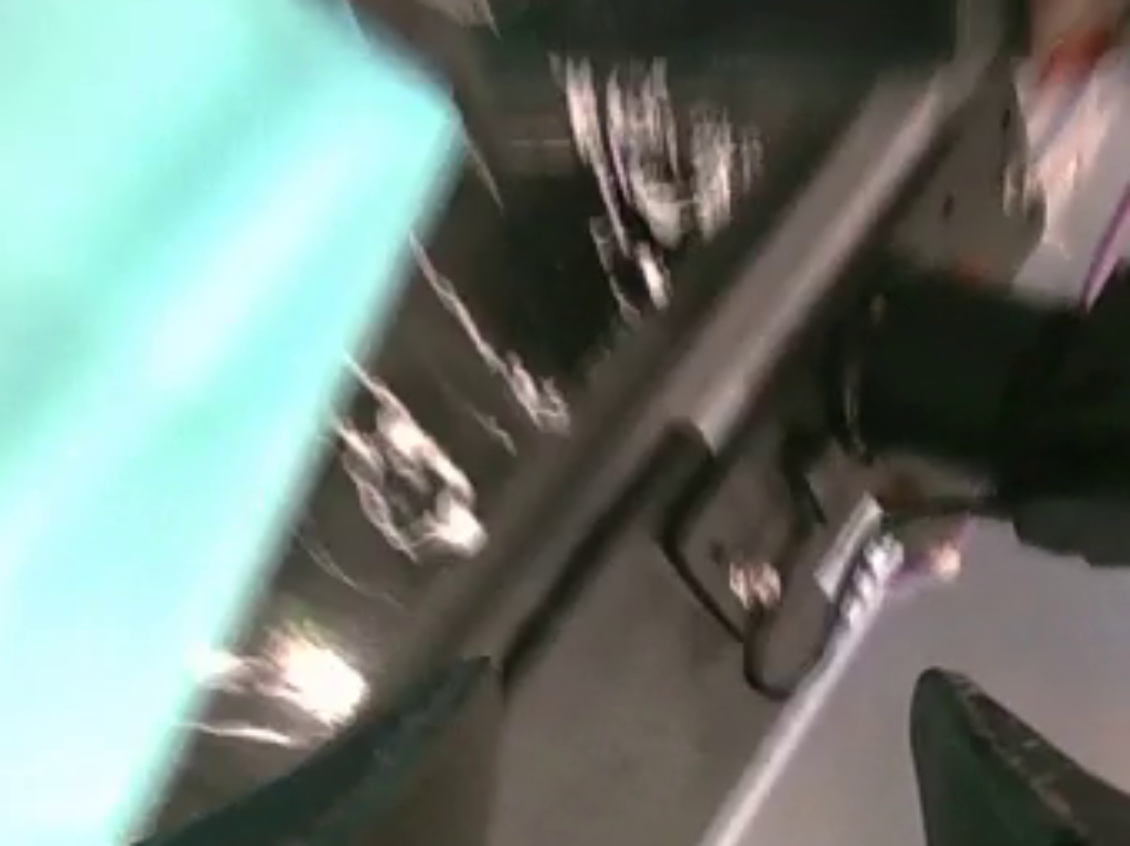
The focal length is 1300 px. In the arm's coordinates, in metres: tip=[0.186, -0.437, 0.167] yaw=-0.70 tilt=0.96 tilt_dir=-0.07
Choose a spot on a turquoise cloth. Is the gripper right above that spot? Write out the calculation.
Turquoise cloth: at (38, 191)
Spot straight below the gripper: (103, 435)
Gap right in the picture ≈ -0.006 m
Gap up in the picture ≈ 0.045 m
Picture right, in the arm's axes = (cos(yaw), sin(yaw)) = (cos(-0.70), sin(-0.70)) = (0.765, -0.644)
Picture up, in the arm's axes = (-sin(yaw), cos(yaw)) = (0.644, 0.765)
Move = gap right × picture right + gap up × picture up = -0.006 × (0.765, -0.644) + 0.045 × (0.644, 0.765) = (0.024, 0.038) m
Goal = tip + move = (0.186, -0.437) + (0.024, 0.038) = (0.210, -0.399) m
Distance to move = √(0.024² + 0.038²) = 0.045 m
Lined up (within 0.02 m)? 0.045 ≥ 0.02, so no
